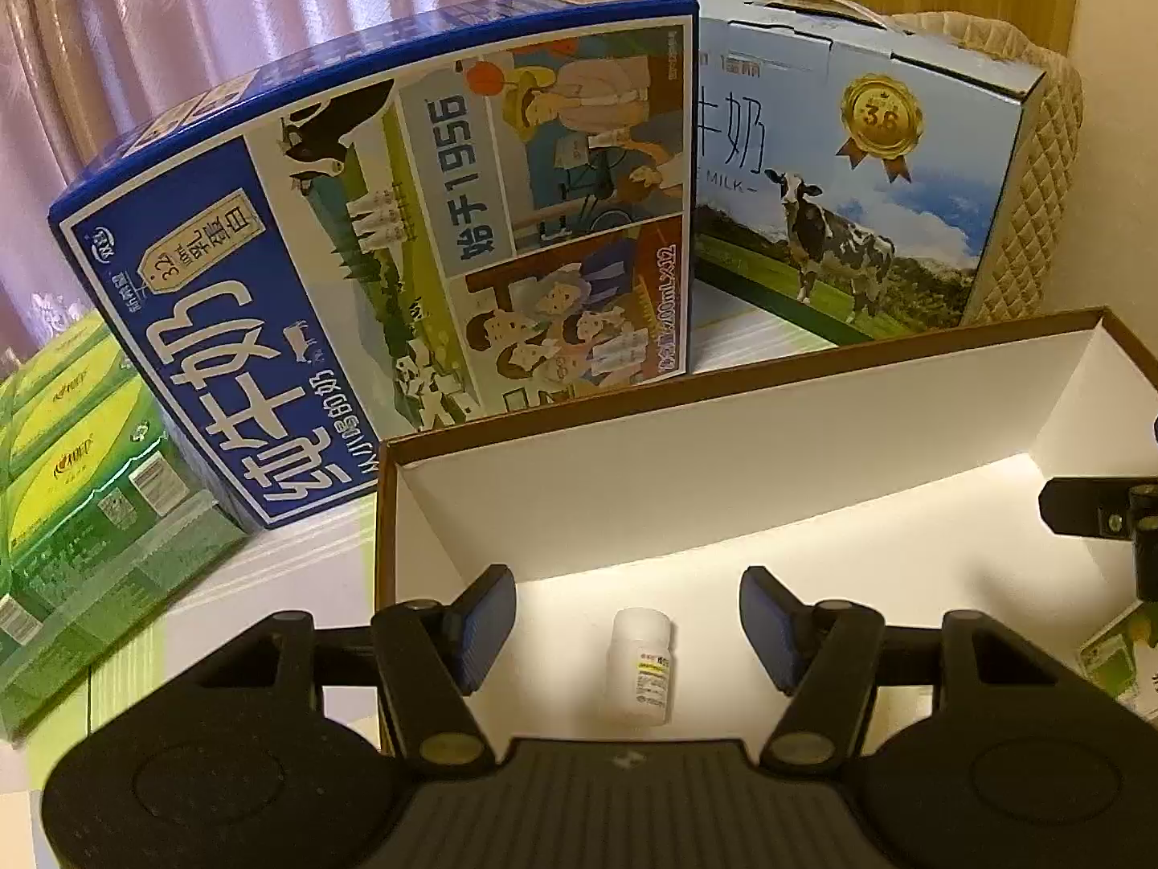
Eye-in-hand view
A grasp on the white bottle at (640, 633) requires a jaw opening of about 3 cm.
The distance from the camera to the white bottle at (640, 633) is 24 cm.
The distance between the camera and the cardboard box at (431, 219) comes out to 23 cm.
